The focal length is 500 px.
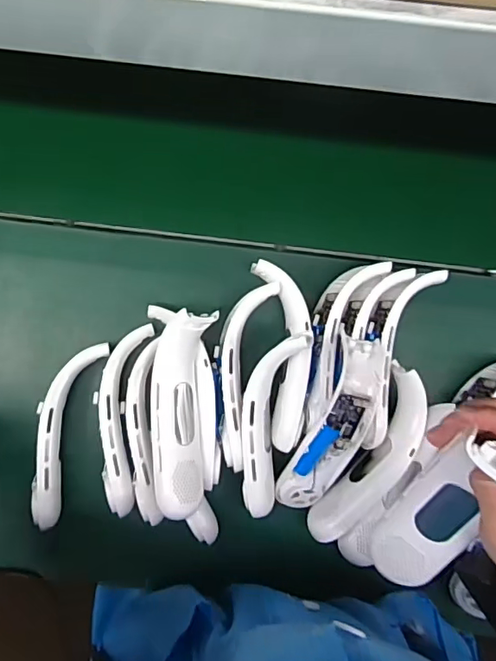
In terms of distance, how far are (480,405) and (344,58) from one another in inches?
14.88

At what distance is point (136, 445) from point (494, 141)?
545mm

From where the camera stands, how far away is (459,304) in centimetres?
61.2

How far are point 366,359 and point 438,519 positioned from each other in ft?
0.556

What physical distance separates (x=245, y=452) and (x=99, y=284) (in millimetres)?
241

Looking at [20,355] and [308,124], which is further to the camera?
[308,124]

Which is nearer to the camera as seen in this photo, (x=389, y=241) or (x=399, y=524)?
(x=399, y=524)

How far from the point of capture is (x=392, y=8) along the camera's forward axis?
0.444 ft

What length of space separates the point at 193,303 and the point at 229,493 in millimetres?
227

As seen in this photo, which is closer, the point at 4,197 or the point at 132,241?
the point at 132,241

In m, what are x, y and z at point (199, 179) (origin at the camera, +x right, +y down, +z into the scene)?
(-0.087, -0.265, 0.855)

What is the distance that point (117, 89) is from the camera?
0.751 metres

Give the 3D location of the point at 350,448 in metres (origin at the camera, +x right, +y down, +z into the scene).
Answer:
(0.099, 0.115, 0.524)

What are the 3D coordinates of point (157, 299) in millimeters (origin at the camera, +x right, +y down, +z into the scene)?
(-104, -36, 564)

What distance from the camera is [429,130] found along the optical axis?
67.3cm

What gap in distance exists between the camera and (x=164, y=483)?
0.482m

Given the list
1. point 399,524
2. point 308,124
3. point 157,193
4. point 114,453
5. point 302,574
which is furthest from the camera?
point 157,193

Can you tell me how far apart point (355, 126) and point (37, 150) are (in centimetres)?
50.2

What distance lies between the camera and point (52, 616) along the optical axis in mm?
548

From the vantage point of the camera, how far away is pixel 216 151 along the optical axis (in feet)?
2.717

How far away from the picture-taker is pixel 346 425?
0.500m

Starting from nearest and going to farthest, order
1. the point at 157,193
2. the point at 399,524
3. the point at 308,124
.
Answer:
the point at 399,524, the point at 308,124, the point at 157,193

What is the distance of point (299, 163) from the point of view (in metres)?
0.803
